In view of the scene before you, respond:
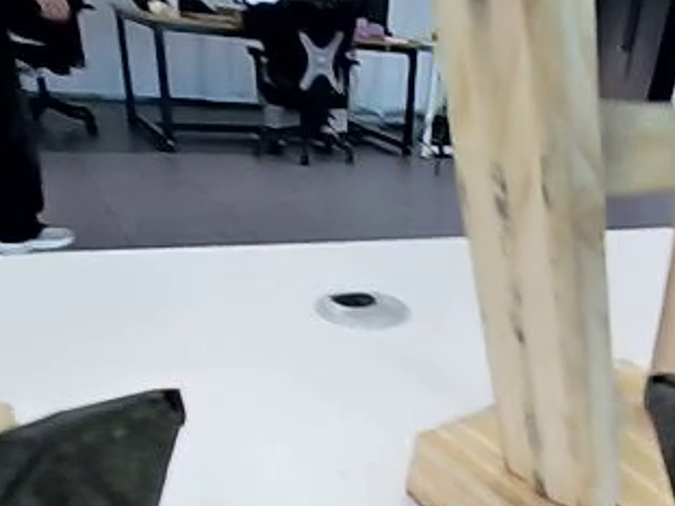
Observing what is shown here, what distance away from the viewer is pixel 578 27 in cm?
16.5

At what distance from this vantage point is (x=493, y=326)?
0.203 m

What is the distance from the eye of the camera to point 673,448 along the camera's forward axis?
0.082 meters

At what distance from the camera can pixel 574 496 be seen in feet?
0.642

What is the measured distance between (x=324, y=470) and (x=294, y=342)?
4.62 inches

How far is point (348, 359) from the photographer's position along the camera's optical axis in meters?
0.352

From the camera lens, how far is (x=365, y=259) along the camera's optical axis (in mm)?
494

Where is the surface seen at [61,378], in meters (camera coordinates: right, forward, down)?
(-0.131, 0.315, 0.060)

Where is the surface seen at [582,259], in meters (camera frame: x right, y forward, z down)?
(0.066, 0.176, 0.002)

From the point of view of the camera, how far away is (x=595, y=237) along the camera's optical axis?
0.176 meters

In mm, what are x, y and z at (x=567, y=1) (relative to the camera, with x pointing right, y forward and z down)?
(53, 162, -57)

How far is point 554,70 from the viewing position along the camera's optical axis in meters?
0.164

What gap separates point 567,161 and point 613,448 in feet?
0.298

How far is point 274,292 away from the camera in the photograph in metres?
0.425
